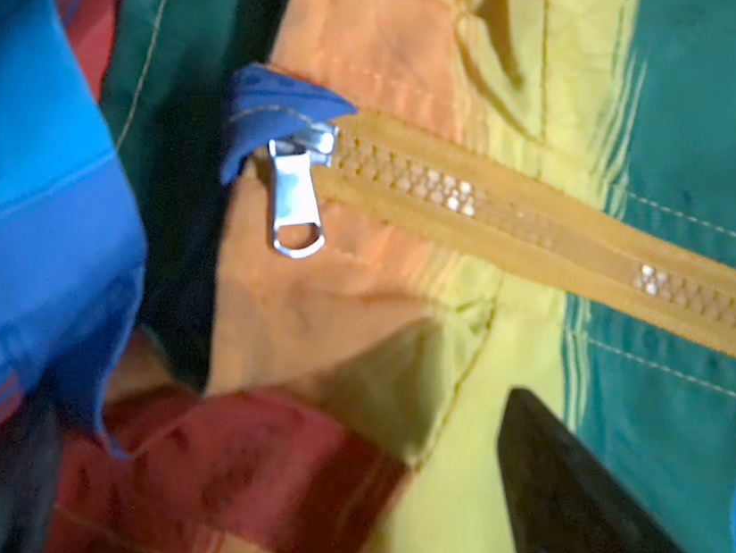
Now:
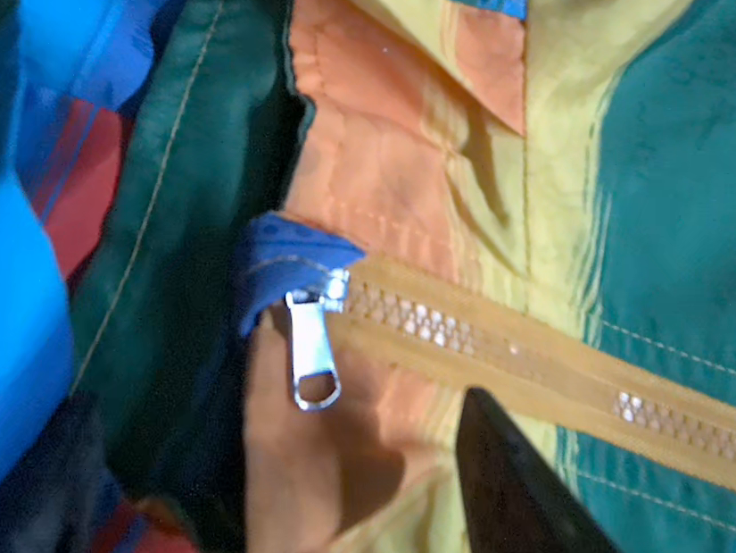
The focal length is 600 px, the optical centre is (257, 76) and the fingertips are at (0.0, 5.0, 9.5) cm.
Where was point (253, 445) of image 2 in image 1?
[226, 283]
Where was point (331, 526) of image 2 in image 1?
[306, 363]
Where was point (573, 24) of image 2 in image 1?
out of view
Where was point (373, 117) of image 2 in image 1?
out of view
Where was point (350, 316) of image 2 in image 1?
[339, 171]
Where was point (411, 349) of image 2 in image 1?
[405, 207]
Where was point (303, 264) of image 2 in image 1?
[285, 114]
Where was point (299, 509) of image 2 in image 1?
[271, 344]
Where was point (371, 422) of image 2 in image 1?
[358, 273]
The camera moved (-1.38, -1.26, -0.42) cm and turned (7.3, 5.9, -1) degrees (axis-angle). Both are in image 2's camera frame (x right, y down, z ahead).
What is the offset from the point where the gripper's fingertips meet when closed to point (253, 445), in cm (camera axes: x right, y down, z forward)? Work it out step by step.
Same point in image 1: (226, 283)
Lens distortion: small
With the camera's turn undone = (226, 283) rotated by (-7.3, -5.9, 1) degrees = (155, 375)
Parallax in x = 155 − 253 = -98 px
Pixels from centre = 155 − 257 = -102 px
Depth = (focal length × move right − pixels from centre × move ahead) / parallax = (600 × (-1.38) − (-102) × (-0.42)) / (-98) = (-828 − 42.84) / (-98) = -870.84 / (-98) = 8.9 cm
Right of the camera ≈ -0.1 cm
Down from the camera ≈ 5.1 cm
From the fingertips = (right, down, depth) − fingertips = (-0.1, 5.1, 8.9) − (0.0, 5.0, 9.5) = (-0.1, 0.1, -0.6) cm
Between the fingers? yes
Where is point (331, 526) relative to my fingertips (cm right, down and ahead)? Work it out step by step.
Same point in image 1: (306, 363)
Lens distortion: small
With the camera's turn undone = (306, 363) rotated by (-7.3, -5.9, 1) degrees = (239, 463)
Parallax in x = 239 − 331 = -92 px
Pixels from centre = 239 − 257 = -18 px
Depth = (focal length × move right − pixels from centre × move ahead) / parallax = (600 × (-1.38) − (-18) × (-0.42)) / (-92) = (-828 − 7.56) / (-92) = -835.56 / (-92) = 9.1 cm
Right of the camera ≈ 1.1 cm
Down from the camera ≈ 6.4 cm
From the fingertips = (right, down, depth) − fingertips = (1.1, 6.4, 9.1) − (0.0, 5.0, 9.5) = (1.1, 1.4, -0.4) cm
Between the fingers? maybe
